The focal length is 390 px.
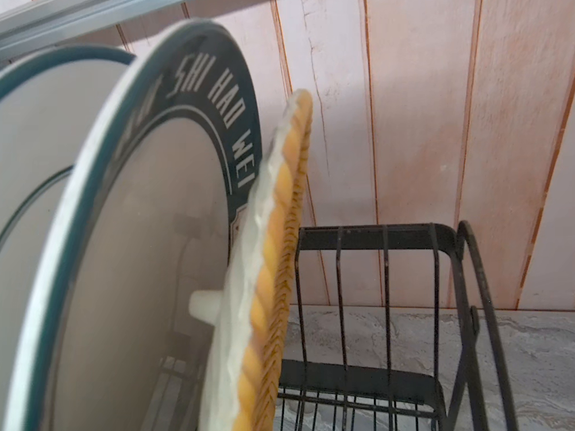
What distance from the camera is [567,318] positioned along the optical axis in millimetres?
442

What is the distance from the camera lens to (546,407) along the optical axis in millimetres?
384

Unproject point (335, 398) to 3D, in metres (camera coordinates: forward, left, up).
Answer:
(0.406, -0.046, -0.179)

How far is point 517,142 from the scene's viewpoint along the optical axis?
36.8 centimetres

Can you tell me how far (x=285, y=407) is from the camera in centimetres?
40.8

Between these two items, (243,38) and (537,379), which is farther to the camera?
(537,379)

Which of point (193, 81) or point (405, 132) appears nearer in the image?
point (193, 81)

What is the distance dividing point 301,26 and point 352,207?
0.179m

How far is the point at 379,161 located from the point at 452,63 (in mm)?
93

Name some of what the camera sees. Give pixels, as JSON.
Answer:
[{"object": "yellow ribbed plate", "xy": [278, 239]}]

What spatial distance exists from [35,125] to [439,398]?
354 millimetres

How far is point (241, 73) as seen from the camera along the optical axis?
0.138m

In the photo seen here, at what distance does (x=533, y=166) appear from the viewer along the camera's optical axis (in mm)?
379

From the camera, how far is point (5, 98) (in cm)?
8.3

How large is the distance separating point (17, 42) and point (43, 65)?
0.964 ft

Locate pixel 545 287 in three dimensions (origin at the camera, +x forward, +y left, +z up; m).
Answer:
(0.458, -0.261, -0.074)

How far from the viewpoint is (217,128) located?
135 millimetres

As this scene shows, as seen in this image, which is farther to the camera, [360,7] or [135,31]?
[135,31]
